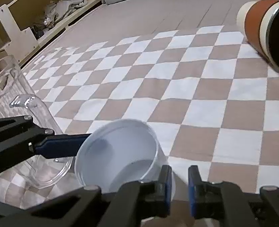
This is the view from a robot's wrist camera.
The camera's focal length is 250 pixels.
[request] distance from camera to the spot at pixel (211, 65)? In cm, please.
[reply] Roughly 29.9 cm.
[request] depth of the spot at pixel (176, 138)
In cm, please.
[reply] Roughly 23.3 cm.
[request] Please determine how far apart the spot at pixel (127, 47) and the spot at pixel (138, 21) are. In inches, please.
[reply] Roughly 14.2 in.
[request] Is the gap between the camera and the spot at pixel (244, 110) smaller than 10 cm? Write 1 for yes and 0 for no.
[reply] 0
